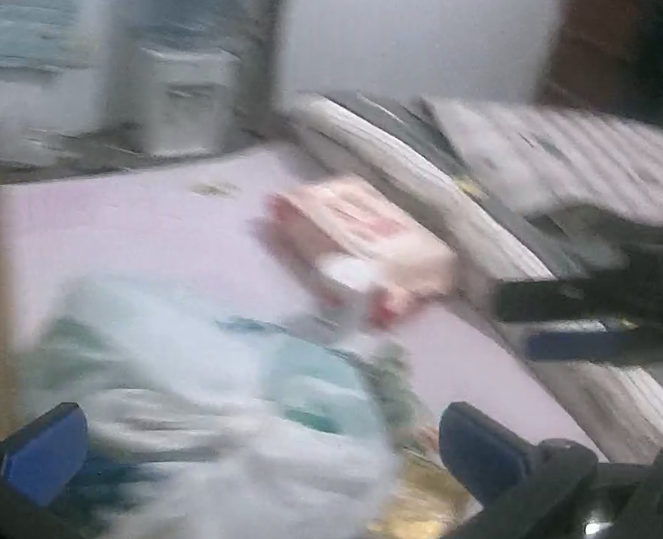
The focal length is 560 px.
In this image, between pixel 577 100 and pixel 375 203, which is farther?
pixel 577 100

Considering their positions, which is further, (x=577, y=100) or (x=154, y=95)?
(x=577, y=100)

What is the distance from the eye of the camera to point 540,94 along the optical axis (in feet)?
9.20

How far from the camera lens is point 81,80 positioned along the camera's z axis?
1631mm

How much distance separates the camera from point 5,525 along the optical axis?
0.06 m

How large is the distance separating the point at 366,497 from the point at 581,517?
0.24 metres

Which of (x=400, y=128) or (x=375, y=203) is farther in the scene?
(x=400, y=128)

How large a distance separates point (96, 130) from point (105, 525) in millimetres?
1797

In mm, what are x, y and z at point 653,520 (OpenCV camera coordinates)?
(48, 36, 66)

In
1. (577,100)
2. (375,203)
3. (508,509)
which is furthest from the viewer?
(577,100)

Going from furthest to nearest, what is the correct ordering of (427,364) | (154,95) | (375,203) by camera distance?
(154,95), (375,203), (427,364)

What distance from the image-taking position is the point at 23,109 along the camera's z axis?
1.56m

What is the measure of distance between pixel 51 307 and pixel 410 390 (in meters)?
0.30

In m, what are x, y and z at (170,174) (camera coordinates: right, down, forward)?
(-0.197, -0.119, 0.666)

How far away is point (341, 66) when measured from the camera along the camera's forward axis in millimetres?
2099

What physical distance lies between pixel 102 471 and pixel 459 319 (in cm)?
37.9

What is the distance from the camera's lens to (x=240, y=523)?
22.9 cm

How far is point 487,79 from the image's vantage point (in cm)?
258.4

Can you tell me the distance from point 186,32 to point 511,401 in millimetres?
1465

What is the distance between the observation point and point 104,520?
21.7cm

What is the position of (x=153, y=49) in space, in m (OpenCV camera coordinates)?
(-0.528, -0.674, 1.556)

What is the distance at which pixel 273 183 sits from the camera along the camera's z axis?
2.263 feet

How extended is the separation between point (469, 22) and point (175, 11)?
55.47 inches
